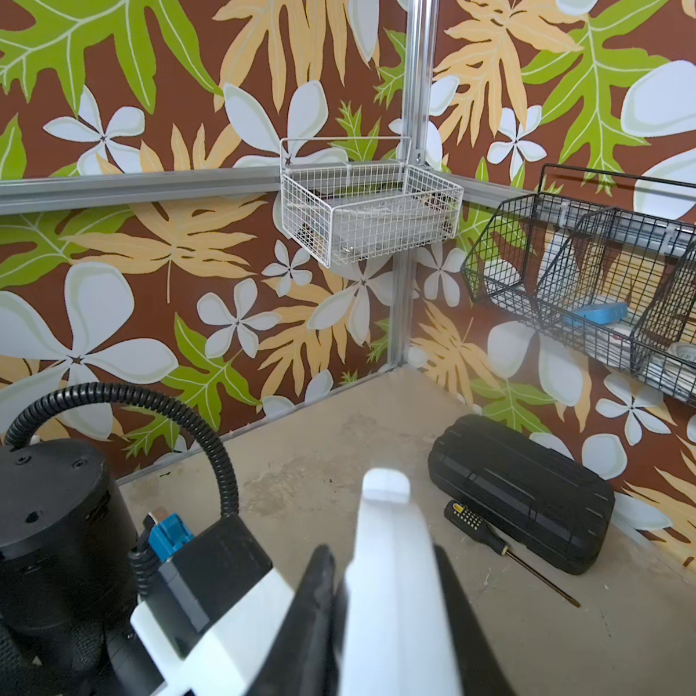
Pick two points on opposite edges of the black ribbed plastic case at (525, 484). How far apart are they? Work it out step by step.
True size ≈ 14.0 cm
Edge pixels: (497, 528), (548, 449)
Size in pixels = √((548 − 497)² + (528 − 449)²) = 94 px
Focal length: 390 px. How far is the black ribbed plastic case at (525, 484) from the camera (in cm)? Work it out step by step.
Distance = focal length × true size ÷ size in pixels = 390 × 14.0 ÷ 94 = 58.1 cm
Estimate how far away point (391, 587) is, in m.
0.076
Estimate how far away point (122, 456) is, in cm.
65.7
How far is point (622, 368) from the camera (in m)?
0.414
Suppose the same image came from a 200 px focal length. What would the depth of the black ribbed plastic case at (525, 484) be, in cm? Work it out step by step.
Distance = focal length × true size ÷ size in pixels = 200 × 14.0 ÷ 94 = 29.8 cm
